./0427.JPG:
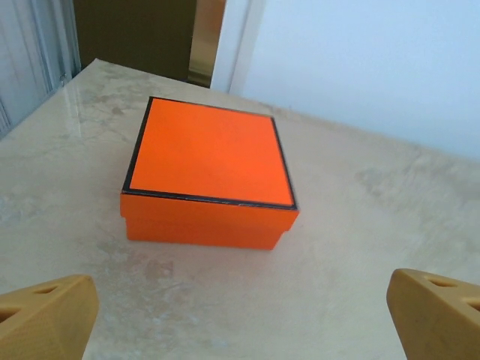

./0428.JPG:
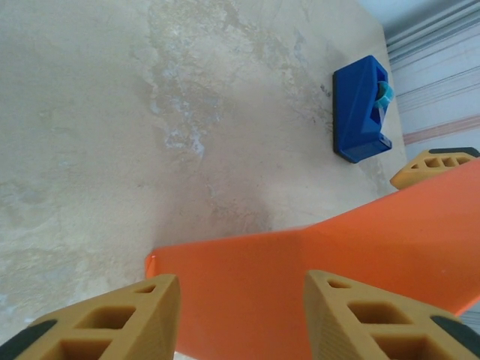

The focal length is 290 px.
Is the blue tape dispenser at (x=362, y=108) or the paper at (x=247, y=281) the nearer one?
the paper
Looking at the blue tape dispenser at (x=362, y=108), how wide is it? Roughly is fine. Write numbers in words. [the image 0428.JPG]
eight centimetres
